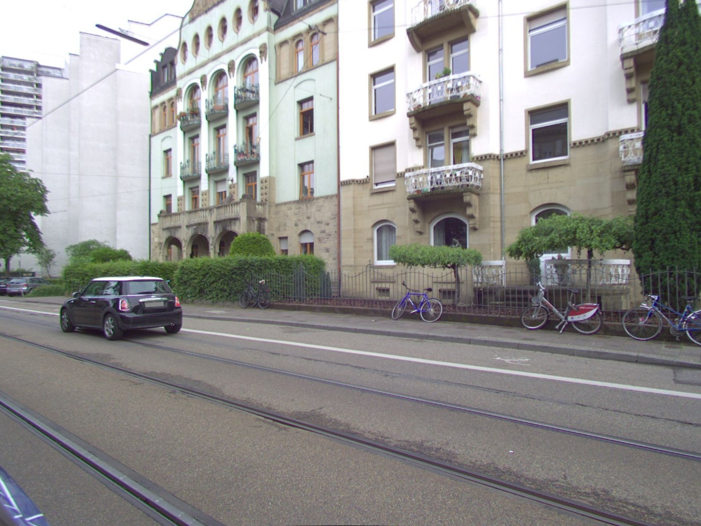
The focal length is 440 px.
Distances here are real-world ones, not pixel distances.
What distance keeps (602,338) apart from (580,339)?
0.51 m

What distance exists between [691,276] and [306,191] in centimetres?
1966

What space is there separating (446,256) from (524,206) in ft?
16.4

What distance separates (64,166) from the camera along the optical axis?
54.5 metres

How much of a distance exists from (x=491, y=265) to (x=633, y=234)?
21.1 ft

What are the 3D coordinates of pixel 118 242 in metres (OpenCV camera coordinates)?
(-20.82, -1.81, 39.06)

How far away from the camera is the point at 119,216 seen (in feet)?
128

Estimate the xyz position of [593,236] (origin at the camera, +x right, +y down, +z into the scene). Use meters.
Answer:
(5.83, -0.62, 10.56)

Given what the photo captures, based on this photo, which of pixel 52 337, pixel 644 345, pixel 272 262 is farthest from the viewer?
pixel 272 262

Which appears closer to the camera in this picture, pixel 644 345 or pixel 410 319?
pixel 644 345

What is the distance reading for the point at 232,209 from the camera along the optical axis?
24.5m

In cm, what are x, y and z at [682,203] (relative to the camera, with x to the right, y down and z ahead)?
(689, -121, 916)

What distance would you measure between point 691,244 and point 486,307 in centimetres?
554

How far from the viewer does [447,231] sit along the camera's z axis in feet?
73.9

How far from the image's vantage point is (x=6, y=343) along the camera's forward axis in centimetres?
927

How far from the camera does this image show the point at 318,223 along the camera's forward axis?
23.1m

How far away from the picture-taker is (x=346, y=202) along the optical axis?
71.5ft

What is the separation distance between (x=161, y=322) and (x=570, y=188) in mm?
14005

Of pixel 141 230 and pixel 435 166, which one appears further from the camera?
pixel 141 230

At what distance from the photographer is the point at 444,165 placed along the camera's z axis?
1707cm

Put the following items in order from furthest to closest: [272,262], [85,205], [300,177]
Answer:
1. [85,205]
2. [300,177]
3. [272,262]

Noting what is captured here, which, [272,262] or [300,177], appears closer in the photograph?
[272,262]

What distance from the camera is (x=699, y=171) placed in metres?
9.04
